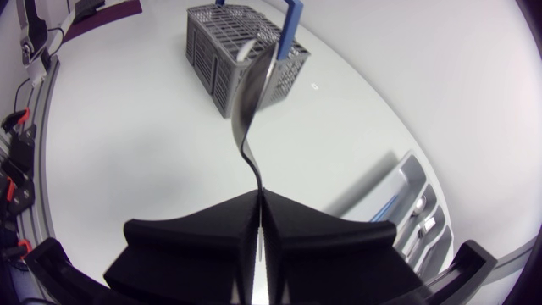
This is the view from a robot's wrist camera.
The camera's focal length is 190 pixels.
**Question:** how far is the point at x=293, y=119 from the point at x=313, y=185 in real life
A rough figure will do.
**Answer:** 5 in.

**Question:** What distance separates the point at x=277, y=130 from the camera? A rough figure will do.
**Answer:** 13 in.

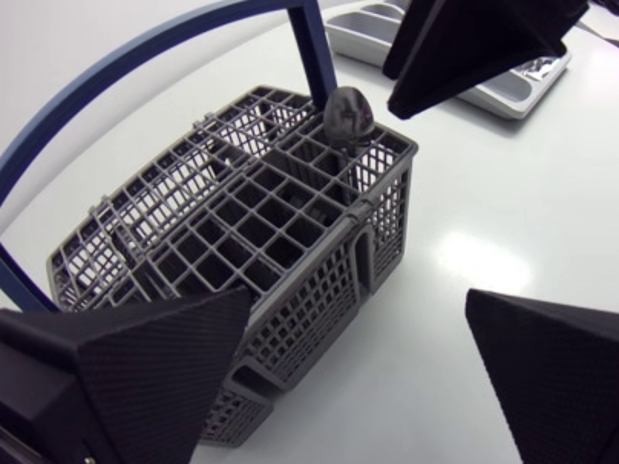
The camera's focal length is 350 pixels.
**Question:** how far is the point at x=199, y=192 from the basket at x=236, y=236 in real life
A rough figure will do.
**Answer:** 2 in.

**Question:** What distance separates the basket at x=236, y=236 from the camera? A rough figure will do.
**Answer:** 7 in.

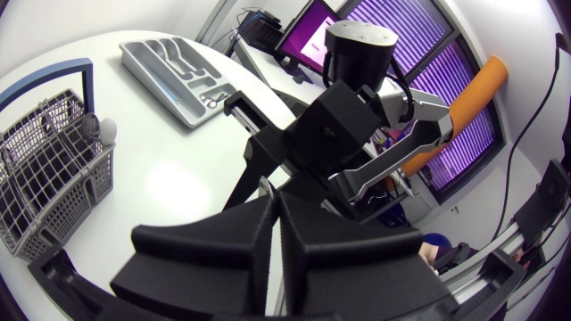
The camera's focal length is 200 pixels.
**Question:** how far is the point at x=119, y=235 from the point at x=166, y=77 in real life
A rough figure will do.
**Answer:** 17 in.

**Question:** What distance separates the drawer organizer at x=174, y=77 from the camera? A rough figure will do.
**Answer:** 19 in.

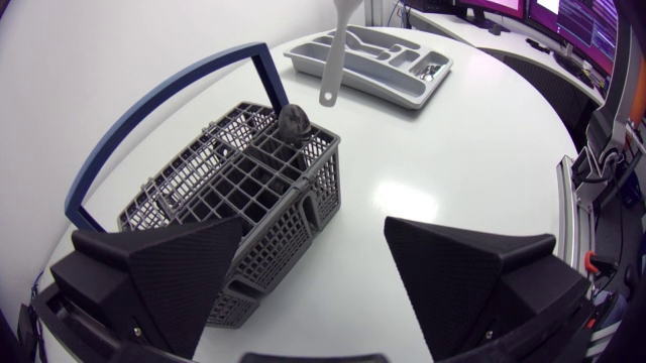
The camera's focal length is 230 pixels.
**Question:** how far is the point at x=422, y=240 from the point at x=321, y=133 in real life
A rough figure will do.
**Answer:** 6 in.

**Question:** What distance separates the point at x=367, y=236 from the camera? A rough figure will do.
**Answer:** 10 in.

